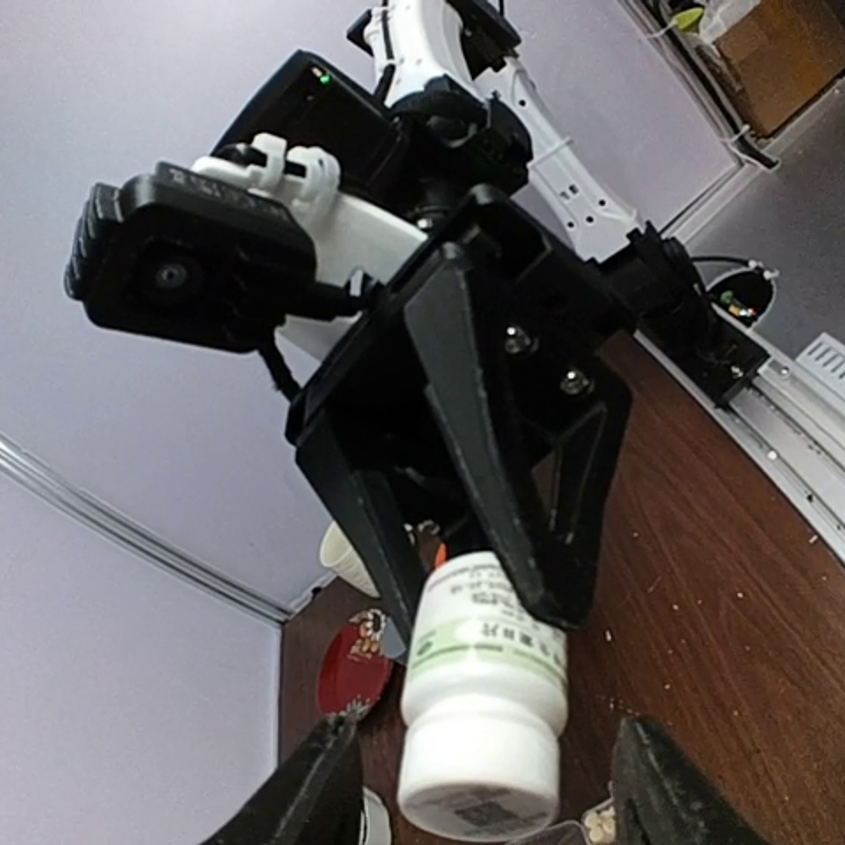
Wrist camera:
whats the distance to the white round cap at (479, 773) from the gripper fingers Approximately 17 millimeters.
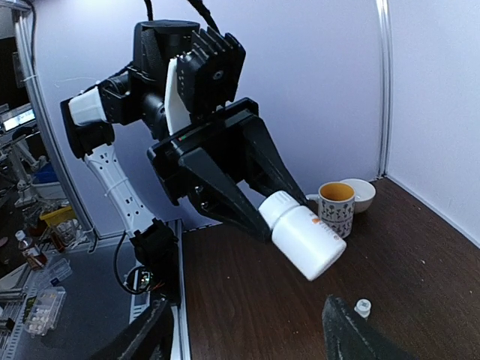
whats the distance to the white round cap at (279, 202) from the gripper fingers Approximately 85 millimeters.
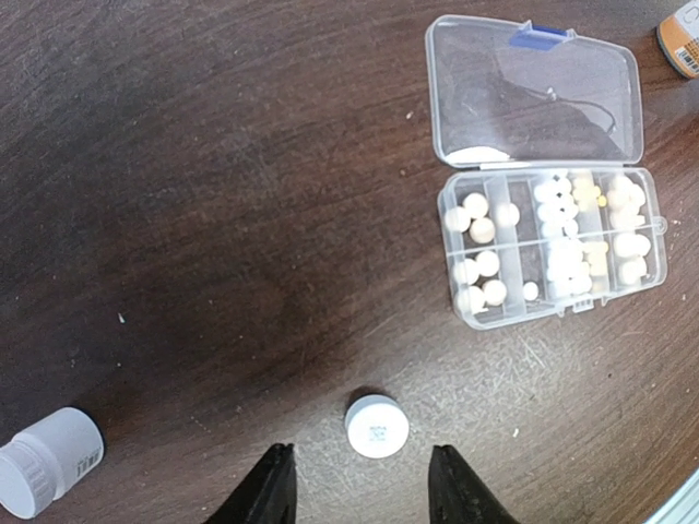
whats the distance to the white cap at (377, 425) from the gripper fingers Approximately 50 millimeters.
